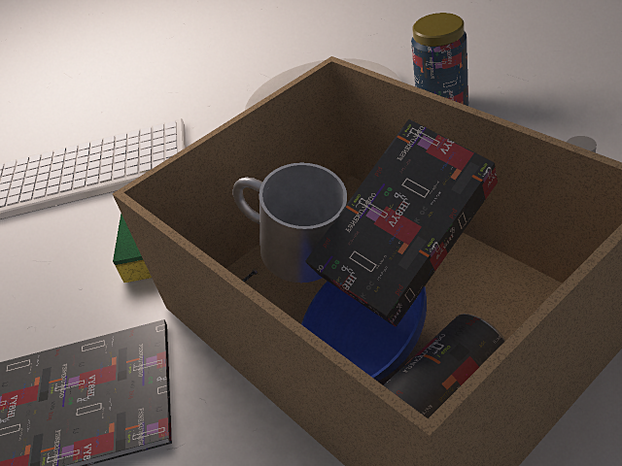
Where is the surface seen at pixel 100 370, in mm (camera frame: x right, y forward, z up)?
(-219, 732, -143)

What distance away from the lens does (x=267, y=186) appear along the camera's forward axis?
67.0 cm

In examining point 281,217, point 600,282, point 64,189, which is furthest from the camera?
point 64,189

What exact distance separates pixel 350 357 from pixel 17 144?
719 mm

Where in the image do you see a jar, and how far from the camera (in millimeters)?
(441, 56), 894 millimeters

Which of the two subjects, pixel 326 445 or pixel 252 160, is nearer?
pixel 326 445

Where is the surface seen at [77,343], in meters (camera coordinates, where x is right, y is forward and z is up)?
(-0.255, 0.766, -0.120)

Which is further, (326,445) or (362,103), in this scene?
(362,103)

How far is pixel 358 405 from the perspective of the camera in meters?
0.500

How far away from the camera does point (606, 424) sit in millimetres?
600

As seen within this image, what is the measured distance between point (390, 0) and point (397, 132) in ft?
1.900

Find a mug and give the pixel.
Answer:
(293, 205)

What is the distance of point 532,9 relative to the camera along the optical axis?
1155mm

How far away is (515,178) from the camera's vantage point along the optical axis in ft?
2.235

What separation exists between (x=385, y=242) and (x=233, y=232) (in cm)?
24.5

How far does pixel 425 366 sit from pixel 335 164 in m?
0.353

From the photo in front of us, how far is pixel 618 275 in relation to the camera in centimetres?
55.6

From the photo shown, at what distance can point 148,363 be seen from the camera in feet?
2.385

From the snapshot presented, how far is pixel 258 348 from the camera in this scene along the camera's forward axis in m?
0.608
